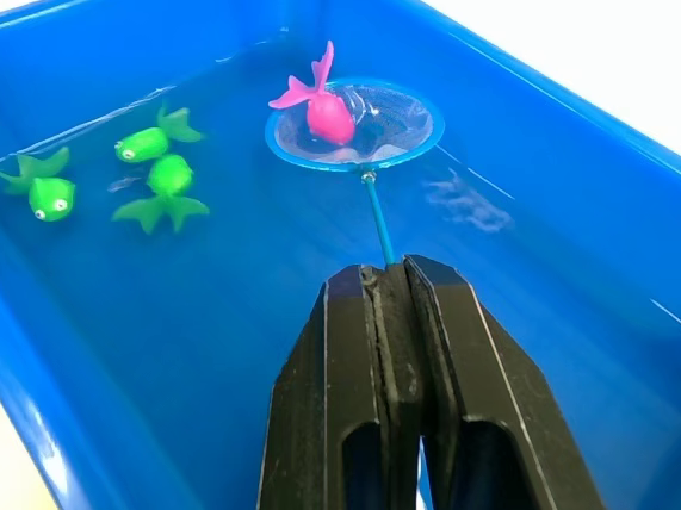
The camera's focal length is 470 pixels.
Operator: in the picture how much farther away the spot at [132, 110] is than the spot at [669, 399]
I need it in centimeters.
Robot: 6.7cm
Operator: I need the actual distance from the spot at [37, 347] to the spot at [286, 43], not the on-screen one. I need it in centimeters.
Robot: 19.9cm
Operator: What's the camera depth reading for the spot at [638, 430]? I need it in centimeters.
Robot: 15.2cm
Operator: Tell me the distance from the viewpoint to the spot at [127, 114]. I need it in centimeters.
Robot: 22.3cm
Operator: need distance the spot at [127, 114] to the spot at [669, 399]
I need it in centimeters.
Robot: 25.5cm
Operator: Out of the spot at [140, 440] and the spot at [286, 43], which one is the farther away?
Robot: The spot at [286, 43]
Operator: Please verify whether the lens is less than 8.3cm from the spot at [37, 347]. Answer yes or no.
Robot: No
